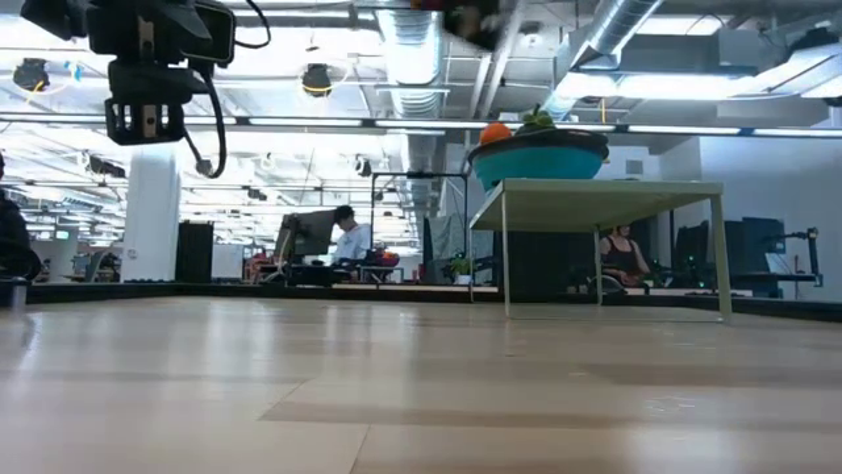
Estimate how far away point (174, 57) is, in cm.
36.4
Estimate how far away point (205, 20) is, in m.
0.366
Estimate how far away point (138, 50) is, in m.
0.343
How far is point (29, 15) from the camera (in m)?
0.360
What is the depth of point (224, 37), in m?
0.380
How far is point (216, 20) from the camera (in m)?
0.370
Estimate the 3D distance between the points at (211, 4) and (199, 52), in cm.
4.1
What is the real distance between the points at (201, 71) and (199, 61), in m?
0.009
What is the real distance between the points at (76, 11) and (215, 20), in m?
0.095
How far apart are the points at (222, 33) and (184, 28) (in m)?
0.111
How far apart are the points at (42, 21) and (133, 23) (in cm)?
12.2
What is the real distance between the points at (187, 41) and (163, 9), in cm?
9.8
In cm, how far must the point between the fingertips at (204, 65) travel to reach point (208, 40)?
1.7
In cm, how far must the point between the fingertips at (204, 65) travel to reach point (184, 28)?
2.4
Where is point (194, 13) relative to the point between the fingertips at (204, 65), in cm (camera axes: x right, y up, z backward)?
-0.8, 3.5, -0.1
